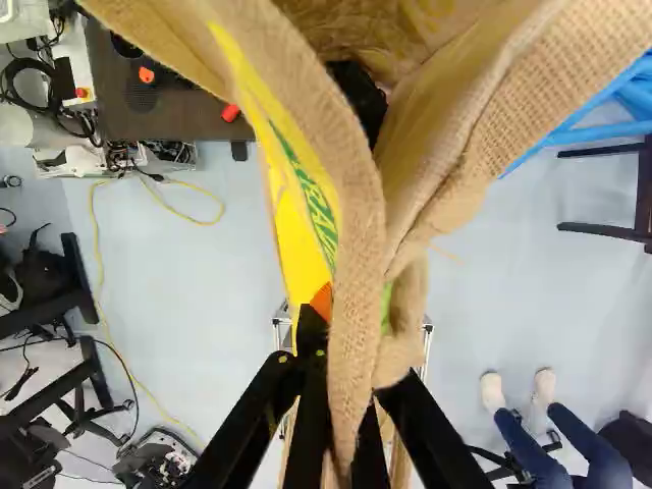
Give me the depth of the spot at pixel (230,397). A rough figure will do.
1.68 m

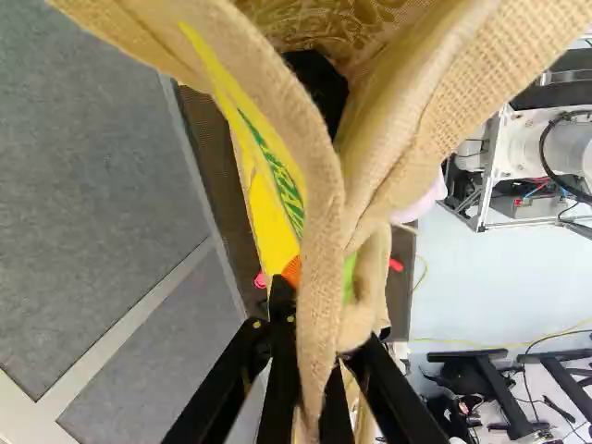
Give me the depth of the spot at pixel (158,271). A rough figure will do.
0.50 m

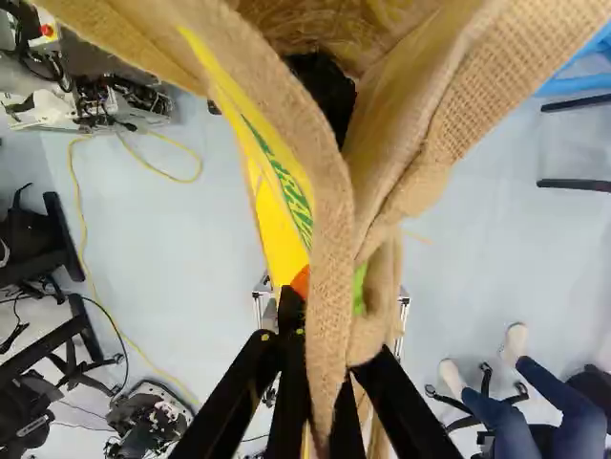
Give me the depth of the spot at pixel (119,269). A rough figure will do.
1.49 m

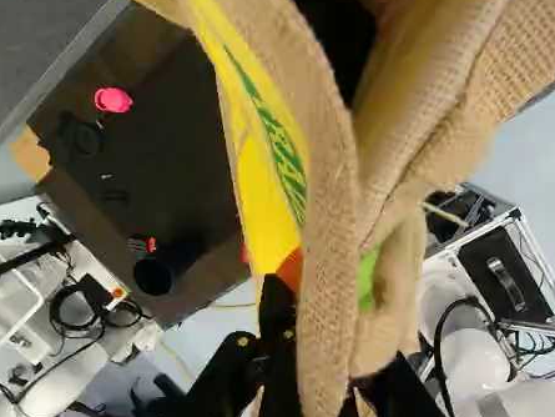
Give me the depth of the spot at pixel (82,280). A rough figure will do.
1.09 m

